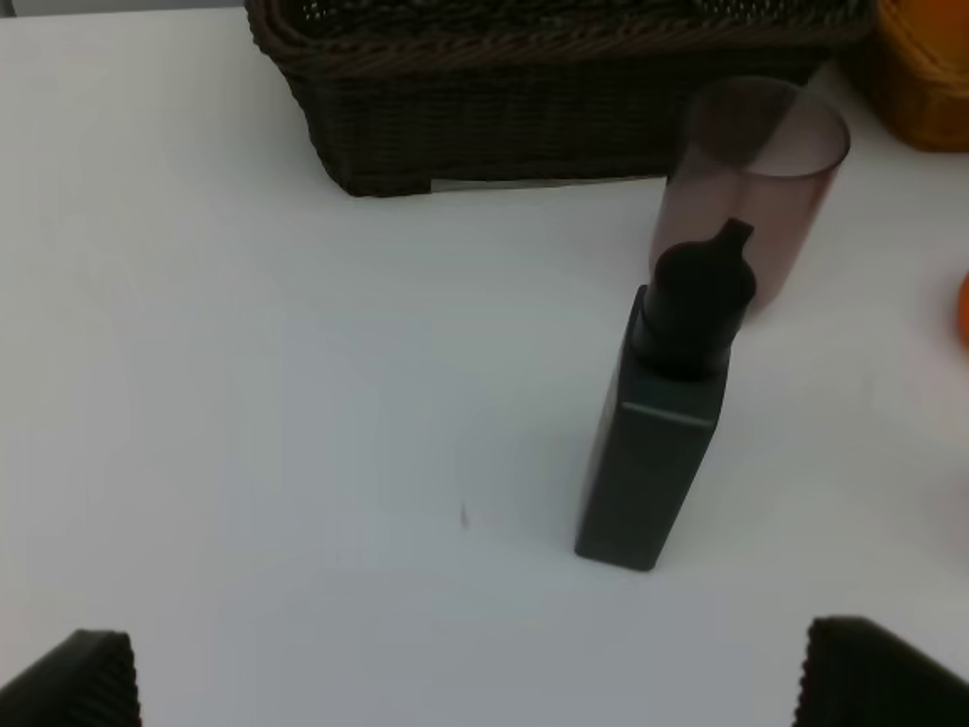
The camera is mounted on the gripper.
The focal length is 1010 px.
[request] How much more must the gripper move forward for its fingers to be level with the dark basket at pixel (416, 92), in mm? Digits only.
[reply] 386
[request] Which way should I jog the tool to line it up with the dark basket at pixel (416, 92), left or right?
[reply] left
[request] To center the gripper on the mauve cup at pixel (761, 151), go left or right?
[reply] right
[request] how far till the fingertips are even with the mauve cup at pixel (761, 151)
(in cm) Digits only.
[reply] 37.1
